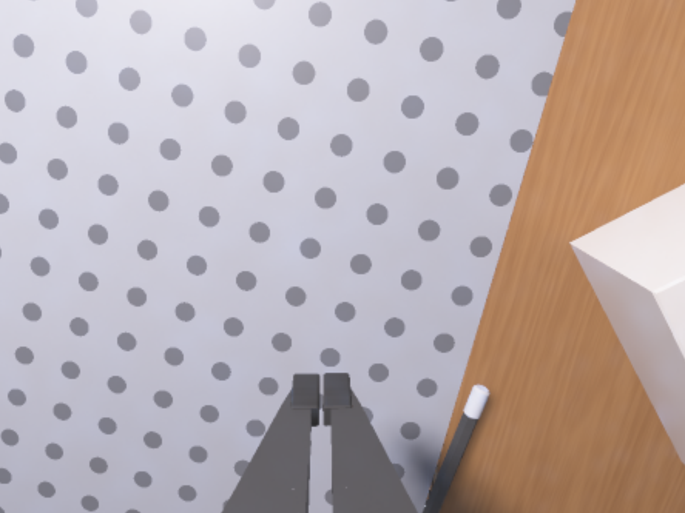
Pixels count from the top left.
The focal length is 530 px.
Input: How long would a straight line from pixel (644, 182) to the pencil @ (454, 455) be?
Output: 14.4 centimetres
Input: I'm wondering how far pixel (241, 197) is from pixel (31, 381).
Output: 14.1 centimetres
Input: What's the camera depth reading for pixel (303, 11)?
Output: 21.2 centimetres
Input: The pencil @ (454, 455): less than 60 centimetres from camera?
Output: Yes
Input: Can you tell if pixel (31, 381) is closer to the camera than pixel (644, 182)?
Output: No
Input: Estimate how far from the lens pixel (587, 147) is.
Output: 21.7 centimetres
